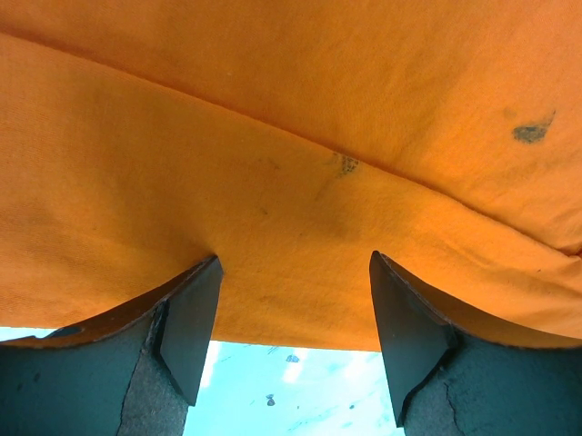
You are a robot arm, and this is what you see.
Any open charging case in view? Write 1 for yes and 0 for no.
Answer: 0
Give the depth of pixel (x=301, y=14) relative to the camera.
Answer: 0.111 m.
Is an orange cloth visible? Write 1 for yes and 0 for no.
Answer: 1
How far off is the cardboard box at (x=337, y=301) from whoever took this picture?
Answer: Not in view.
